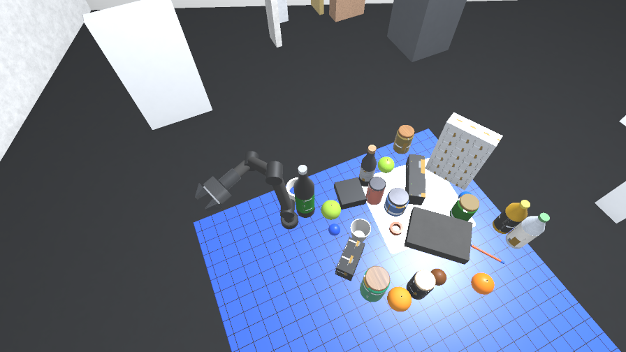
**Which is nearer in depth, the bottle at (367, 166) or the jar at (374, 283)?
A) the bottle
B) the jar**
B

**Estimate the distance between the camera and the surface at (389, 263).
A) 125 cm
B) 62 cm**
A

**Let me know the depth of the box at (439, 235).
A) 45 cm
B) 27 cm
C) 75 cm
D) 126 cm**
D

**What is the depth value of the surface at (360, 251)?
A) 55 cm
B) 25 cm
C) 120 cm
D) 11 cm**
C

**Range to the surface at (490, 172)?
A) 533 cm
B) 256 cm
C) 1113 cm
D) 2322 cm**
B

**At what distance from the camera does the surface at (518, 239) appear?
A) 123 cm
B) 66 cm
C) 36 cm
D) 227 cm**
A

**What distance separates the surface at (354, 242) from the camera?
A) 122 cm
B) 264 cm**
A

**I need to know if the surface at (200, 166) is closer than 110 cm to the camera.
A) No
B) Yes**
A

